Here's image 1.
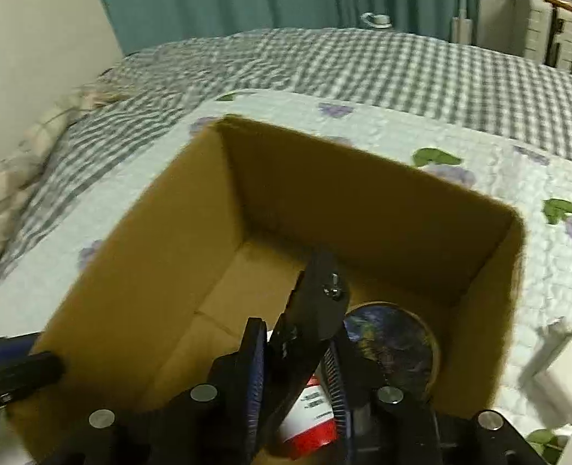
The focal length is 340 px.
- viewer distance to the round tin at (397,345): 7.3 inches
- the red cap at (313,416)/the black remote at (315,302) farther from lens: the red cap
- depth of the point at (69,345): 5.7 inches
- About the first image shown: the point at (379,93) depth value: 15.2 inches
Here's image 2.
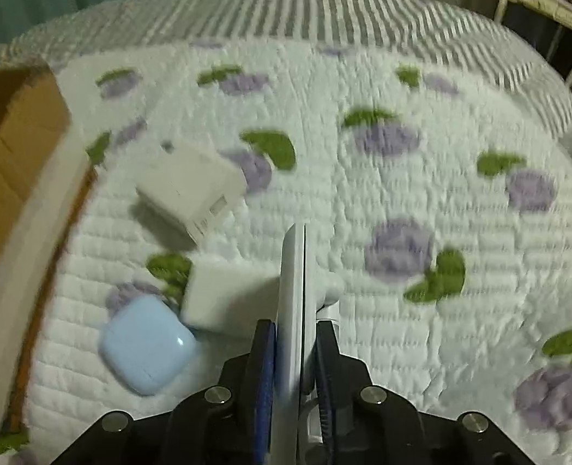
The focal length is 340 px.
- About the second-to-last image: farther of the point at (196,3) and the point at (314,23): the point at (314,23)
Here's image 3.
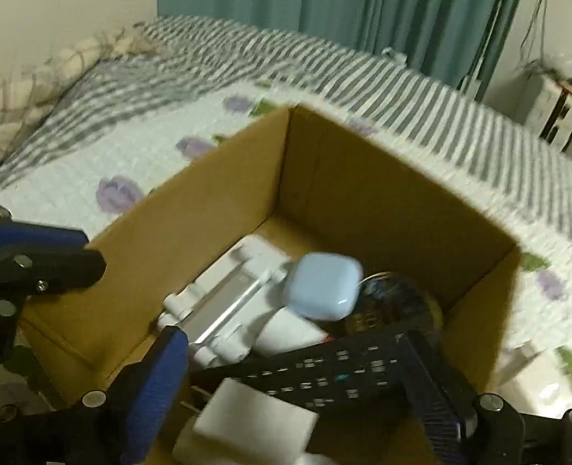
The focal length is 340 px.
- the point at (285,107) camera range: 8.7 inches
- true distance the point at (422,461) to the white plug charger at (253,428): 3.2 inches
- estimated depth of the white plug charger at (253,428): 5.5 inches
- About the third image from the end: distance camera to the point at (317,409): 6.0 inches
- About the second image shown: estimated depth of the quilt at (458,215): 8.2 inches
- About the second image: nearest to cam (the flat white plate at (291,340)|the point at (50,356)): the flat white plate at (291,340)
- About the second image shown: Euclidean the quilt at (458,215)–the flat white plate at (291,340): 6.3 inches
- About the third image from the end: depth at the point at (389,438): 2.6 inches
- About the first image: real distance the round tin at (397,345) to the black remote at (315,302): 4.5 inches
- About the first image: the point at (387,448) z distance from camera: 2.5 inches
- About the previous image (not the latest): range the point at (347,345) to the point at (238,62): 11.2 inches
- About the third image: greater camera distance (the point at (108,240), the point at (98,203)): the point at (98,203)
